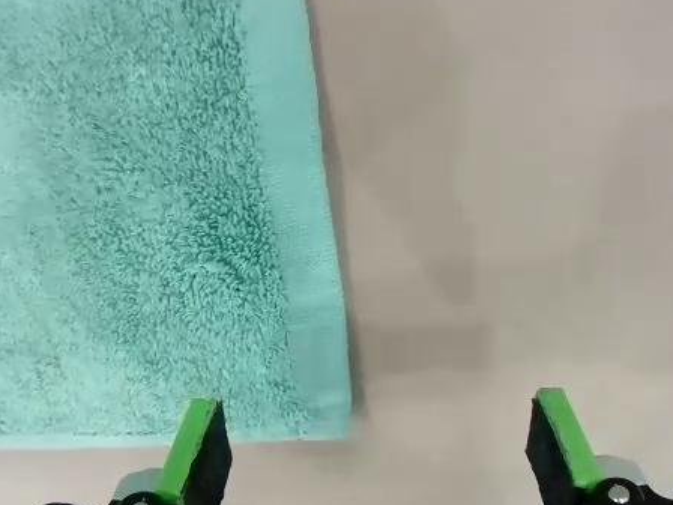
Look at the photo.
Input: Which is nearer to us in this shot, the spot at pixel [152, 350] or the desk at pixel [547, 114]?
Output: desk at pixel [547, 114]
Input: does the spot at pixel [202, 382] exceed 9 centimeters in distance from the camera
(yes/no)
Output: yes
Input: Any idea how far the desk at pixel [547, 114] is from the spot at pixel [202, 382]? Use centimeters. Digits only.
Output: 13.4
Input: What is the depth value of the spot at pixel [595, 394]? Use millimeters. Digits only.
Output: 176
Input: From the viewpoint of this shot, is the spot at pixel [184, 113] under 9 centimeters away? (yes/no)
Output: no
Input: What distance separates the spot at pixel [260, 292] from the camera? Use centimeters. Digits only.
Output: 16.0
